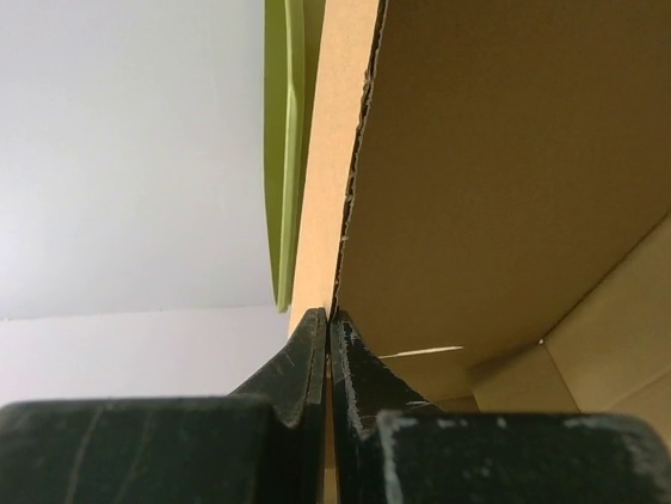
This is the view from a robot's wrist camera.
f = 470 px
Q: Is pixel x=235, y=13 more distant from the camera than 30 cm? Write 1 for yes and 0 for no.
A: 1
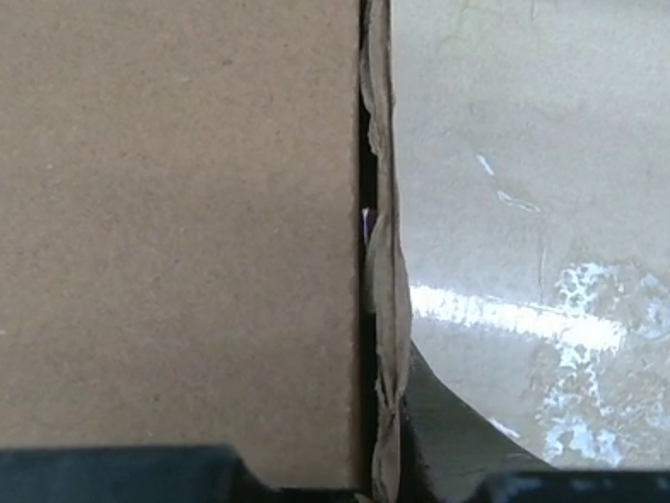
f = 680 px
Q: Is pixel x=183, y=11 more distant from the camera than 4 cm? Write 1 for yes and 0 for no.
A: 1
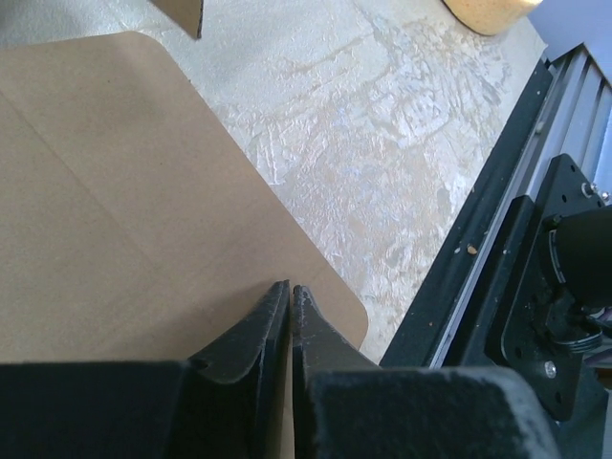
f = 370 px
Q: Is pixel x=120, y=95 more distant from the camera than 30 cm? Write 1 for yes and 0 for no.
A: 0
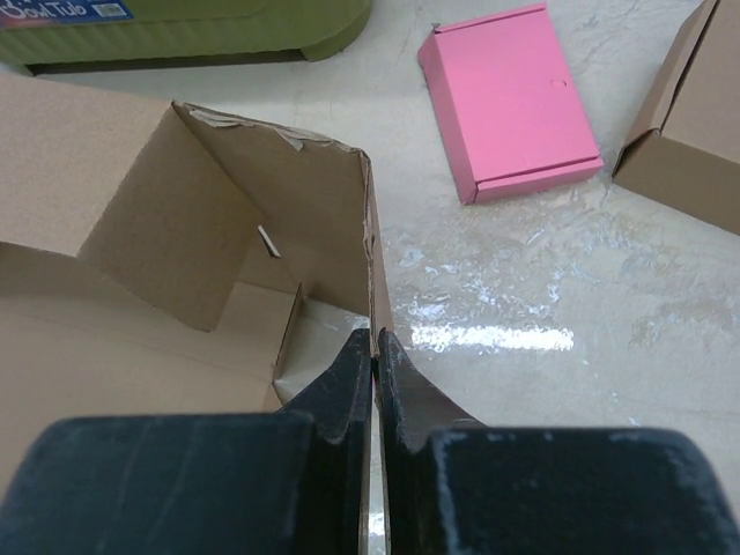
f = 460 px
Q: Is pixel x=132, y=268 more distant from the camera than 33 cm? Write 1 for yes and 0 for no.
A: 0
